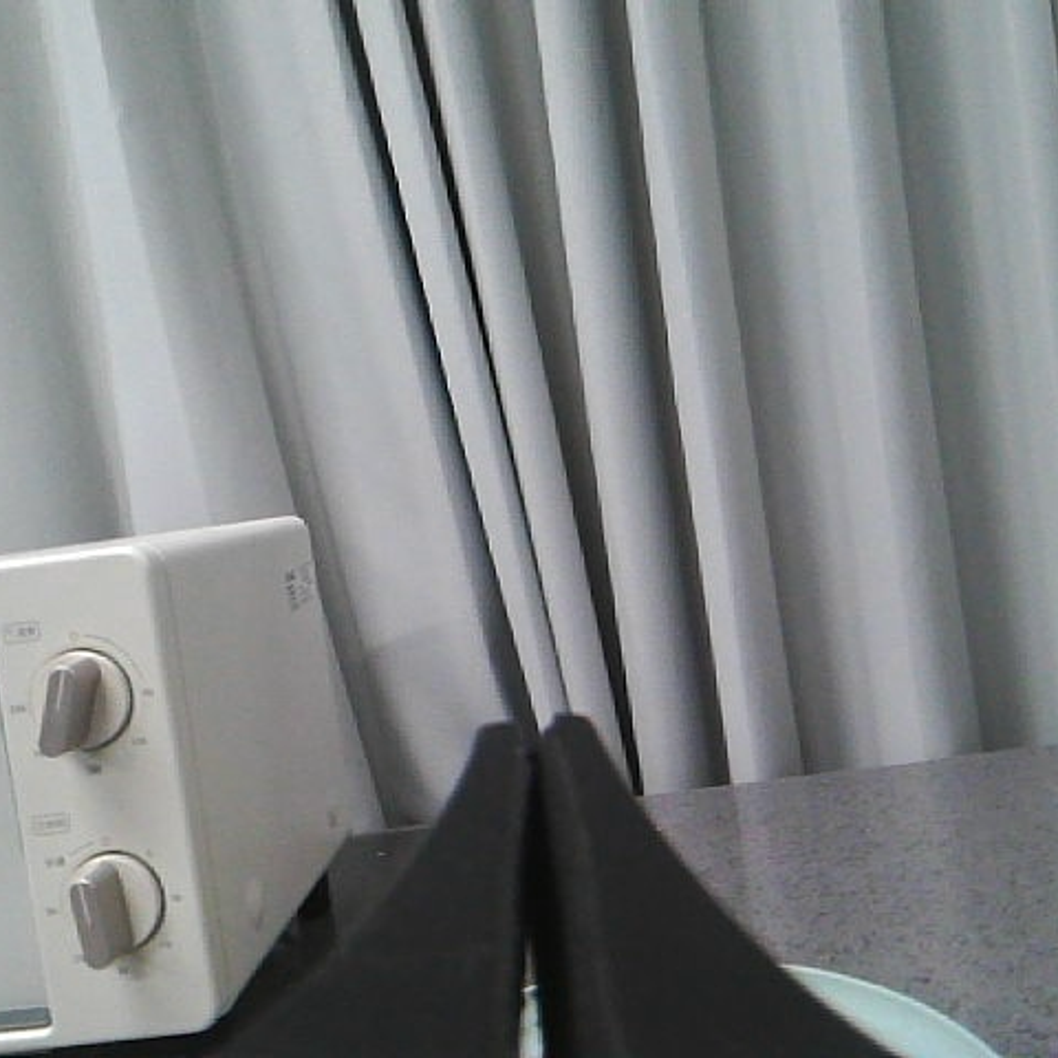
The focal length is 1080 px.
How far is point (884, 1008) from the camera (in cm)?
35.1
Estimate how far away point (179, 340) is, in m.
0.704
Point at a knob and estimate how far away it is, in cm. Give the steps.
Position in the image: (113, 891)
Edge pixels: (104, 854), (130, 952)
Size in pixels = √((130 - 104)² + (952 - 854)²) = 101 px
Real size ≈ 3.6 cm
Distance from the camera = focal length × real size / size in pixels = 1080 × 3.6 / 101 = 38.5 cm
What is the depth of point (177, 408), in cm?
70.3
